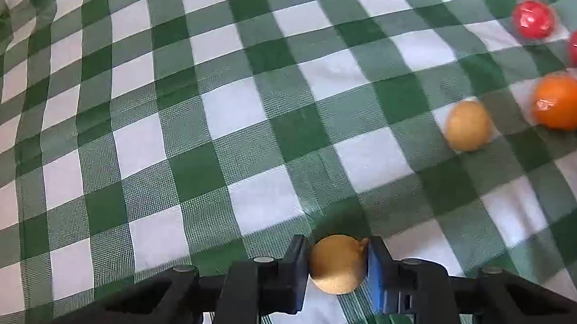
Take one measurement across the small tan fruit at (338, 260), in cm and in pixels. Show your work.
Real size ≈ 2.4 cm
Edges: (338, 234), (338, 294)
Apparent size = 294 − 234 = 60 px
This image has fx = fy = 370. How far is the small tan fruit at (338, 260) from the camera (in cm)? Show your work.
Distance from the camera = focal length × real size ÷ apparent size = 370 × 2.4 ÷ 60 = 14.8 cm
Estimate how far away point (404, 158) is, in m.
0.192
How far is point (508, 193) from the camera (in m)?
0.184
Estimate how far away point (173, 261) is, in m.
0.165
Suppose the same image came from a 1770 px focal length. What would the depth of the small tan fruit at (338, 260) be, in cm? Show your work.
Distance from the camera = focal length × real size ÷ apparent size = 1770 × 2.4 ÷ 60 = 70.8 cm
